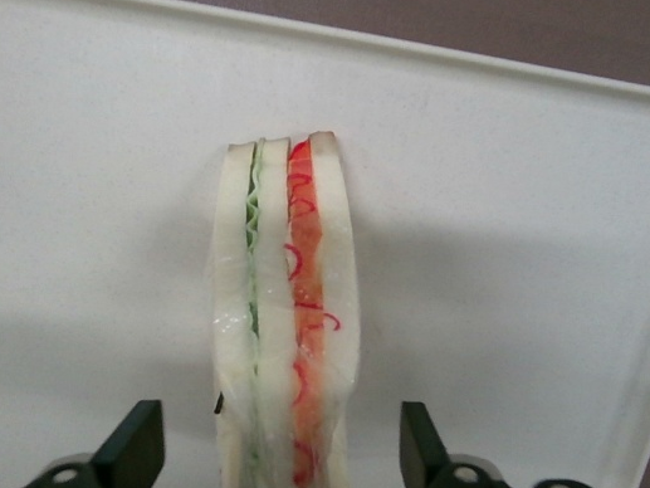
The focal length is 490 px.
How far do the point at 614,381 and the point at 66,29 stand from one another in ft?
0.982

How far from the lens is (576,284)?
0.232m

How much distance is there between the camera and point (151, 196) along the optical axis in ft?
0.702

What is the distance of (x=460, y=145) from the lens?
0.216 meters

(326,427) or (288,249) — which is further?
(288,249)

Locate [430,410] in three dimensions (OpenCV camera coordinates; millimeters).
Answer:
(53, 84, 243)

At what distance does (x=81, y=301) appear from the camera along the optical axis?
0.222 meters

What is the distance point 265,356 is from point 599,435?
0.201 meters

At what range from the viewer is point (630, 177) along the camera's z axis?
223 millimetres

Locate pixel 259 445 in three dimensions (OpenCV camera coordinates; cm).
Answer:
(-1.9, 5.8, 13.8)

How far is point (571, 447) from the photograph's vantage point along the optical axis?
0.823ft

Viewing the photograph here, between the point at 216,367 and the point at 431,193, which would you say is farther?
the point at 431,193

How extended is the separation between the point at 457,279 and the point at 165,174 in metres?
0.140

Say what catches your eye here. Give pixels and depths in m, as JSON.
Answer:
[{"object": "tray", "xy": [68, 203], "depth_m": 0.213}]

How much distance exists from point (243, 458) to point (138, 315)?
0.364 feet

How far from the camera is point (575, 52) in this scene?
0.211 metres

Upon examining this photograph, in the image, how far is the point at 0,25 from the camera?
0.197m

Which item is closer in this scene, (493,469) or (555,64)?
(555,64)
